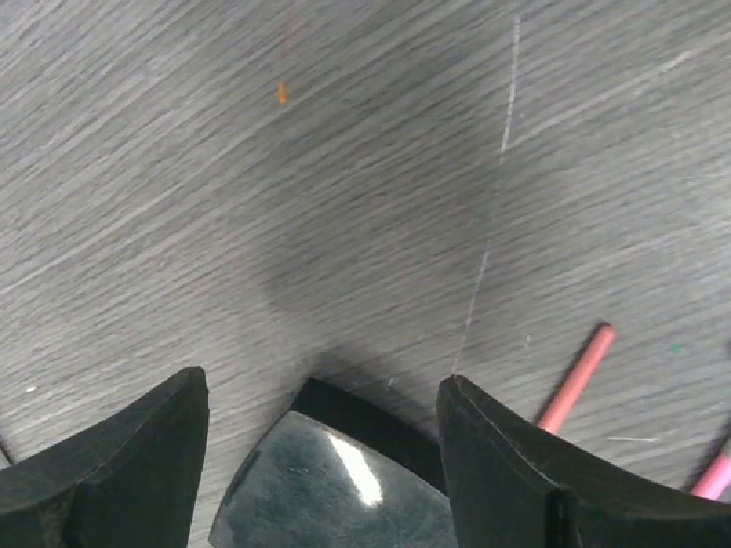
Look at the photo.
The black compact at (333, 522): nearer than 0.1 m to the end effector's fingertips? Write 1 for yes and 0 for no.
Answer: 1
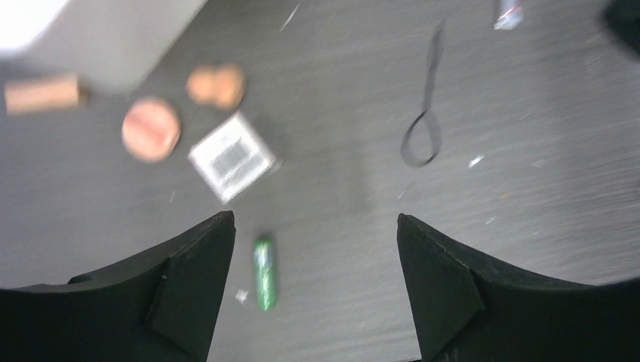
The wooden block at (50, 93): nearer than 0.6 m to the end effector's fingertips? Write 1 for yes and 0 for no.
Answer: 1
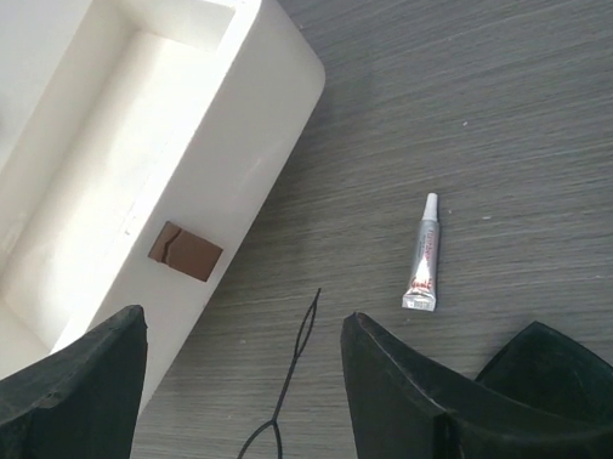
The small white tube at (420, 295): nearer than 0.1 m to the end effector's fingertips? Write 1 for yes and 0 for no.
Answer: 0
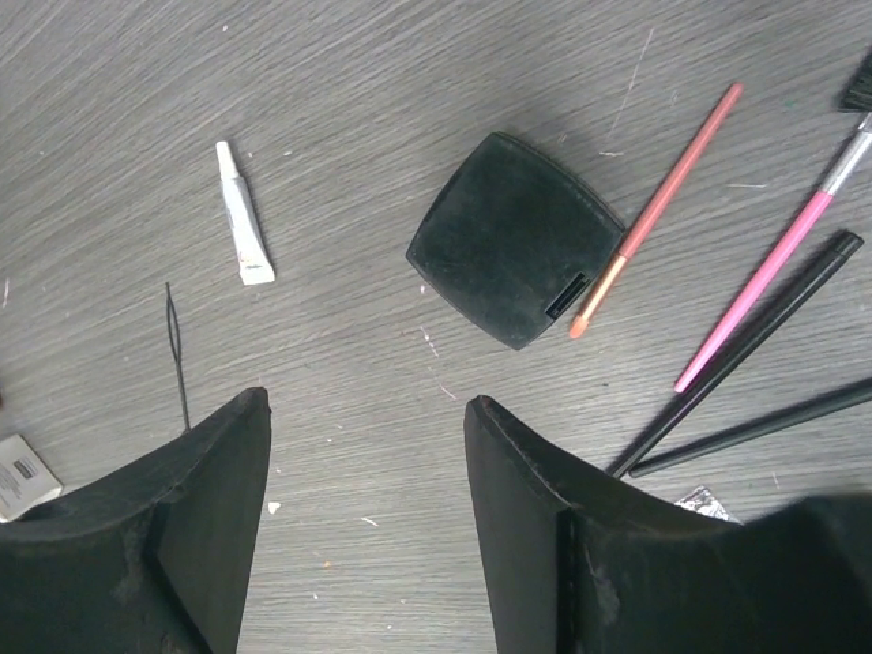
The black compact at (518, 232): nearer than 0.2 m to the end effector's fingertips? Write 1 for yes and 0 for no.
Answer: 1
